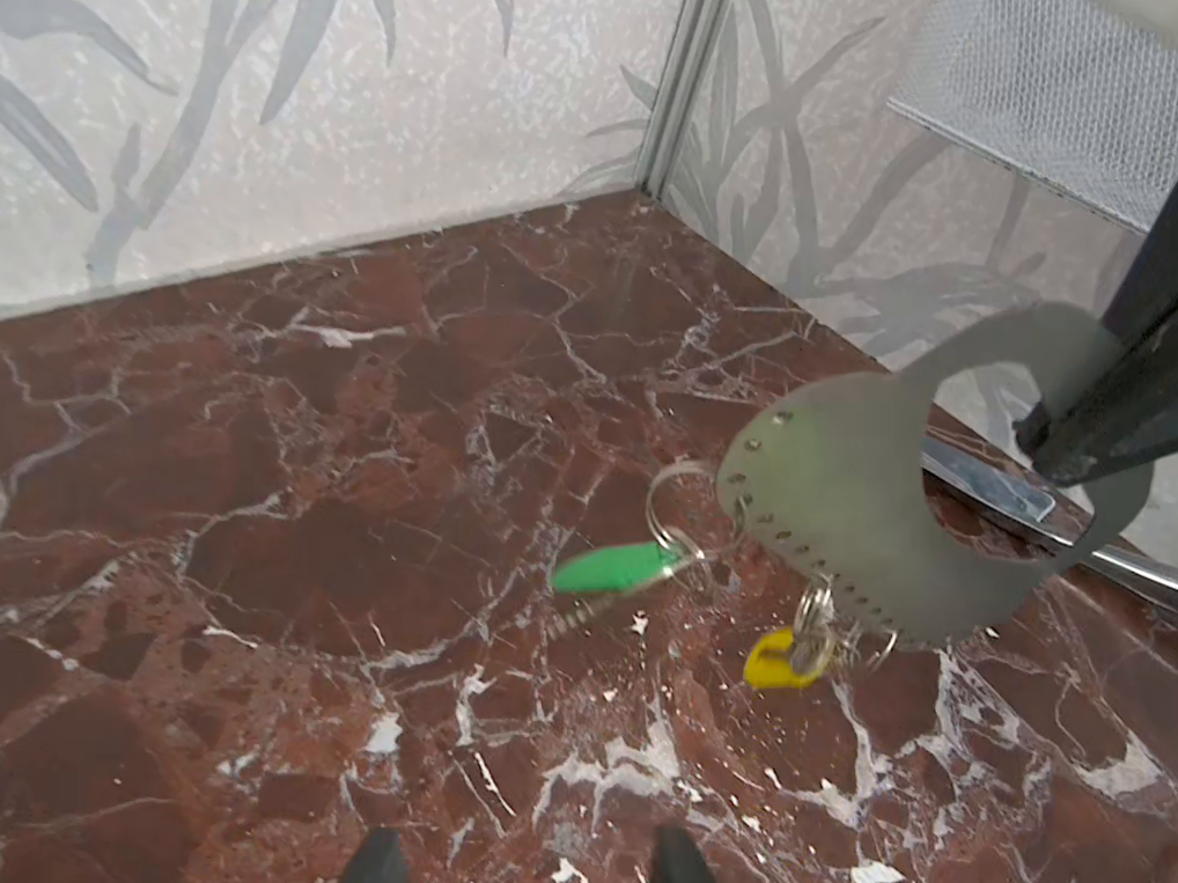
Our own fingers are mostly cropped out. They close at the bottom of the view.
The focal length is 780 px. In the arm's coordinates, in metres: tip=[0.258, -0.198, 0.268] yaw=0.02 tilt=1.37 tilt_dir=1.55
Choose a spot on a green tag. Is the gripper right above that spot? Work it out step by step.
Green tag: pixel (608, 565)
Spot straight below the gripper: below the image
Error right in the image ≈ 0.101 m
Error up in the image ≈ 0.269 m
Image right, in the arm's axes = (cos(yaw), sin(yaw)) = (cos(0.02), sin(0.02)) = (1.000, 0.020)
Image up, in the arm's axes = (-sin(yaw), cos(yaw)) = (-0.020, 1.000)
Move = error right · image right + error up · image up = 0.101 · (1.000, 0.020) + 0.269 · (-0.020, 1.000) = (0.096, 0.271) m
New position = tip + move = (0.258, -0.198) + (0.096, 0.271) = (0.354, 0.073) m
Length of the move = √(0.096² + 0.271²) = 0.288 m
Lined up (within 0.02 m)? 0.288 ≥ 0.02, so no
